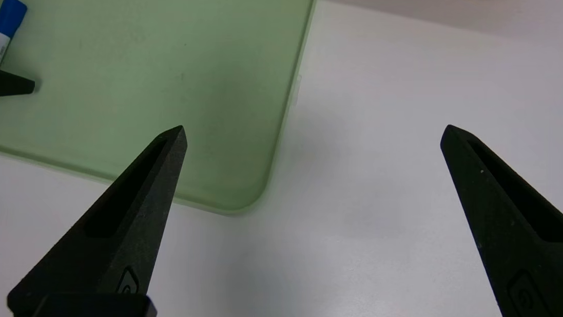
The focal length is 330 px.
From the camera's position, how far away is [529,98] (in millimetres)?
302

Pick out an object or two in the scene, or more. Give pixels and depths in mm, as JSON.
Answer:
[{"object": "white table", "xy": [414, 144], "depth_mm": 300}]

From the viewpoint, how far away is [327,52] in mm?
319

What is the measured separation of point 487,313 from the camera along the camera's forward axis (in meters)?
0.272

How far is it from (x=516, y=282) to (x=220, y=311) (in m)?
0.252

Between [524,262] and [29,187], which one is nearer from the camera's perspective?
[524,262]

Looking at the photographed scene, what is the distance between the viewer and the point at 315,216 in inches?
11.52

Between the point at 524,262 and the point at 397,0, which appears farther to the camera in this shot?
the point at 397,0

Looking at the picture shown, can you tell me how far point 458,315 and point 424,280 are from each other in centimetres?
3.8

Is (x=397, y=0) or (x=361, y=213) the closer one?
(x=361, y=213)

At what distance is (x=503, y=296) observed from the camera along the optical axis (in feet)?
0.269

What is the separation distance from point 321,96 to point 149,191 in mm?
244

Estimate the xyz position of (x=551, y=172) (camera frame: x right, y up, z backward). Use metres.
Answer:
(0.239, -0.013, -0.290)

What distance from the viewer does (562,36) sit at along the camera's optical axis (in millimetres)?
312

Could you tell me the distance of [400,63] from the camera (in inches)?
12.35

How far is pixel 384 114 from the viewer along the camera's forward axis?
1.003ft

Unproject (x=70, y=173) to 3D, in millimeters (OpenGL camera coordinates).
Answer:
(-196, -14, -308)

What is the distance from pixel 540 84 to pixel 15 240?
50.3 cm
